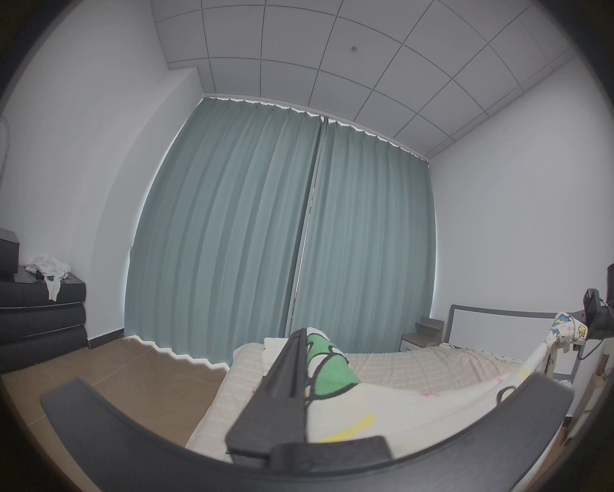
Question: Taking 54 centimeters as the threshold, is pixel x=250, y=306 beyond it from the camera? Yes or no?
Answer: yes

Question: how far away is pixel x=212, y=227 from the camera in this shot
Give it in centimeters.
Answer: 135.0 centimeters

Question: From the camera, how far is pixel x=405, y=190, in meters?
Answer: 1.844 meters

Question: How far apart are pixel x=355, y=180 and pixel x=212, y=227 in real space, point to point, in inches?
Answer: 59.8 inches

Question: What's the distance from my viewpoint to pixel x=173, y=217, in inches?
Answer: 50.3 inches

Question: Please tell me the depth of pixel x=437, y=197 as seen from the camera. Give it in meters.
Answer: 1.865 meters

